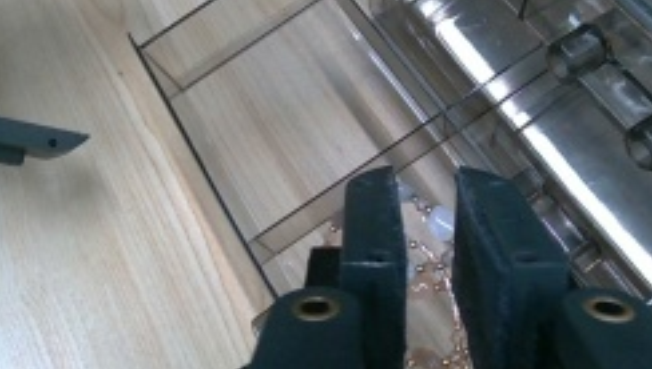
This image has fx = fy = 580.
In this photo, does the point at (81, 231) lie less than 10 centimeters from the point the shot was taken from? Answer in JSON.
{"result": false}
Need the farther of the point at (228, 44) and the point at (511, 148) from the camera. Answer in JSON.
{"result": "point at (228, 44)"}
How far is the point at (308, 164) from me, looking through this camera? I need it in centimeters. Answer in JSON.
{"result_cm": 22.1}
What depth does the camera see the point at (311, 167) at? I need it in centimeters. Answer in JSON.
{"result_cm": 22.1}
Please tell me the depth of the point at (38, 188) as seen from the camera. I need it in centimeters. Answer in JSON.
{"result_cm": 23.7}
How far from the camera would you say the point at (351, 129) is? I need it in centimeters. Answer in JSON.
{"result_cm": 22.4}
Please compute the straight-line distance between the point at (308, 164) and the point at (351, 129). I need it in centimeters. Answer in JSON.
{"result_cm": 2.1}
